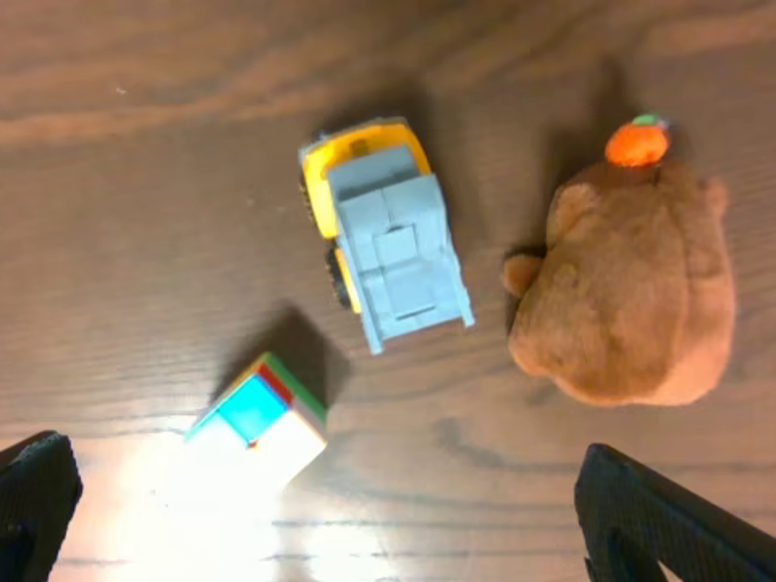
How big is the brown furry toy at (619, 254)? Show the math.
Real span: about 12.3 cm
Endpoints: (619, 130), (619, 404)
Apparent span = 404 - 130 = 274 px
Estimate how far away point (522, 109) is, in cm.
27.7
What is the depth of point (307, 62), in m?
0.279
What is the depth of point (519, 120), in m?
0.277
